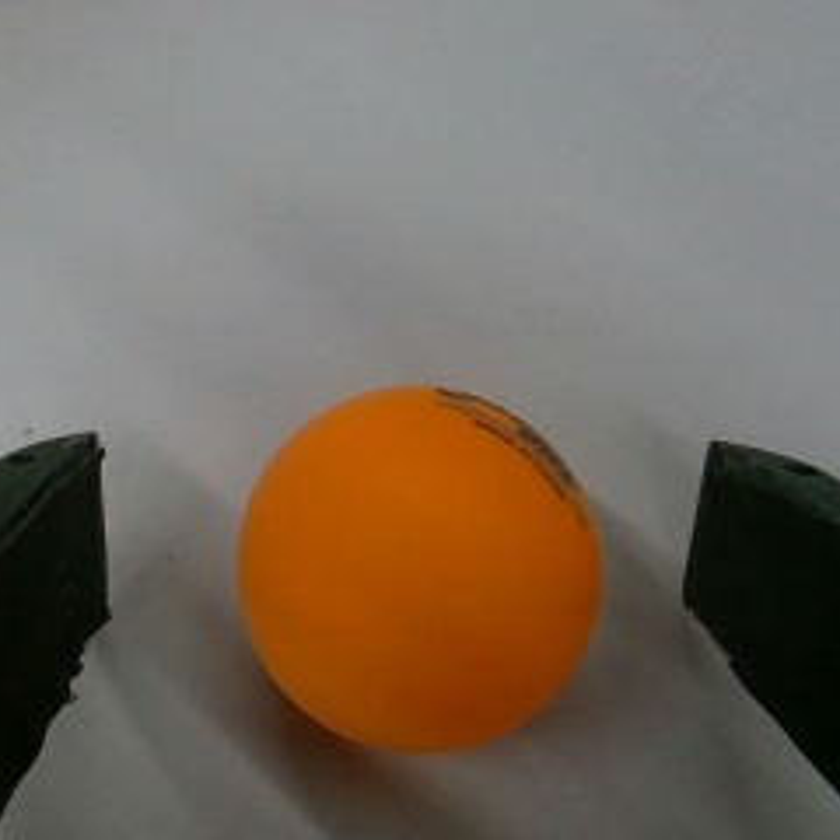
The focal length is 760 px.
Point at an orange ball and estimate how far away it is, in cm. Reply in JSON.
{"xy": [421, 568], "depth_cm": 7.2}
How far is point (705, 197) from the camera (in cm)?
13.7
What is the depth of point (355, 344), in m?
0.124
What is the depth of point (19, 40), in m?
0.159
